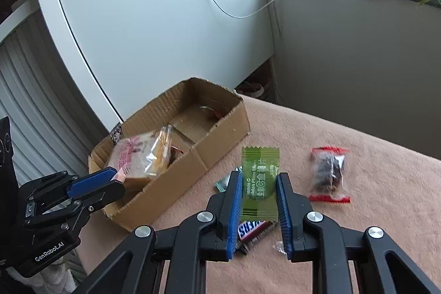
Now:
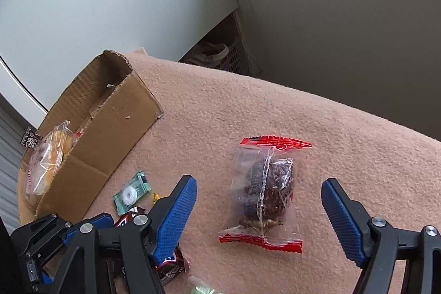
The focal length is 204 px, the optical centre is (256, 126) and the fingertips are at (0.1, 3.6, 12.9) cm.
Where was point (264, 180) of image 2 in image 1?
[332, 164]
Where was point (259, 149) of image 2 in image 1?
[324, 152]
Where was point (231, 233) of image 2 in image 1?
[313, 194]
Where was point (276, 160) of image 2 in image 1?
[335, 156]
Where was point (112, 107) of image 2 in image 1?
[229, 121]
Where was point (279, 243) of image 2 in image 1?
[338, 198]
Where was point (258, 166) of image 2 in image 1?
[326, 159]
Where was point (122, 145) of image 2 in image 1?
[223, 149]
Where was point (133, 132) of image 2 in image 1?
[232, 141]
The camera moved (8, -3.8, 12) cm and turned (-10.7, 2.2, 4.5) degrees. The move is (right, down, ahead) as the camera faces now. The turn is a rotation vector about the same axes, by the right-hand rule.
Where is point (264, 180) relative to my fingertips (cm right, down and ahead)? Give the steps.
Match in image 1: (332, 164)
Lens distortion: small
Corrected for the turn = (332, 164) rotated by (10.7, -2.2, -4.5) degrees = (323, 120)
Disparity in y = 120 - 180 = -60 px
Pixels from centre = 120 - 126 = -6 px
Depth = (focal length · move down - pixels from centre · move ahead) / disparity = (204 · (-3.8) - (-6) · 12) / (-60) = (-775.2 - (-72)) / (-60) = -703.2 / (-60) = 11.7 cm
Right of the camera = (x - centre x) · depth / focal length = (264 - 256) · 11.7 / 204 = 0.5 cm
Down from the camera = (y - centre y) · depth / focal length = (180 - 126) · 11.7 / 204 = 3.1 cm
Offset = (right, down, depth) - fingertips = (0.5, 3.1, 11.7) - (0.1, 3.6, 12.9) = (0.4, -0.5, -1.2) cm
Between the fingers? yes
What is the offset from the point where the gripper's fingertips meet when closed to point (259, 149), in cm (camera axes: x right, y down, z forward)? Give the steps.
Match in image 1: (324, 152)
Lens distortion: too large to triangulate
Depth ≈ 14.2 cm
Right of the camera = (x - centre x) · depth / focal length = (259 - 256) · 14.2 / 204 = 0.2 cm
Down from the camera = (y - centre y) · depth / focal length = (149 - 126) · 14.2 / 204 = 1.6 cm
Offset = (right, down, depth) - fingertips = (0.2, 1.6, 14.2) - (0.1, 3.6, 12.9) = (0.1, -2.0, 1.3) cm
Between the fingers? no
